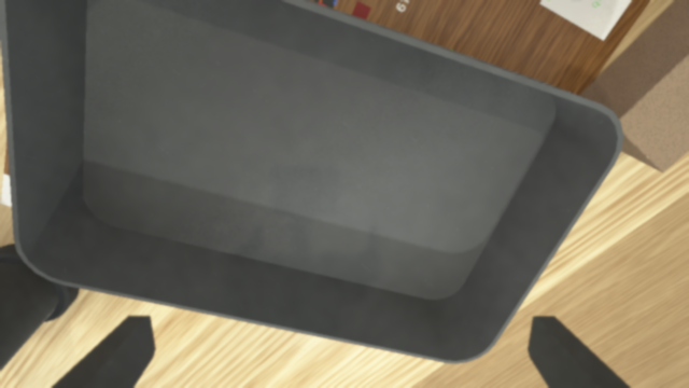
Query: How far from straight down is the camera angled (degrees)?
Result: 27
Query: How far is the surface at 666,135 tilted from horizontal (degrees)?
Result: 0
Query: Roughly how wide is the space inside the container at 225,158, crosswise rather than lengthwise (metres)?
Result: 0.25
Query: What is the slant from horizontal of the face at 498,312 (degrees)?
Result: 90
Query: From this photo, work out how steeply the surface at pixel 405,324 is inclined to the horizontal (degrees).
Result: 90
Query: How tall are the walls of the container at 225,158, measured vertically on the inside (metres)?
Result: 0.08
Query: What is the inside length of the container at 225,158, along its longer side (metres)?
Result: 0.39
